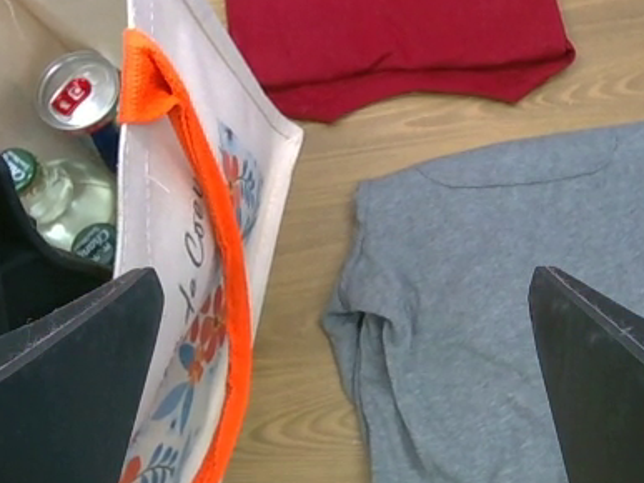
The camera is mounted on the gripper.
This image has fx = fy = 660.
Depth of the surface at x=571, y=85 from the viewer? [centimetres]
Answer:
~49.9 cm
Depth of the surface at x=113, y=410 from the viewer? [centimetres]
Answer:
~12.8 cm
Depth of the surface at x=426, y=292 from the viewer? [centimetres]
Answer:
~44.7 cm
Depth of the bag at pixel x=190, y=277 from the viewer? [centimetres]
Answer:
~29.6 cm
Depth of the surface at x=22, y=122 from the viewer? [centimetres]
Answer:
~40.3 cm
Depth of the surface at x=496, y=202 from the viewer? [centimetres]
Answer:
~45.4 cm
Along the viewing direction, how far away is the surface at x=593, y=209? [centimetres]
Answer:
~43.8 cm
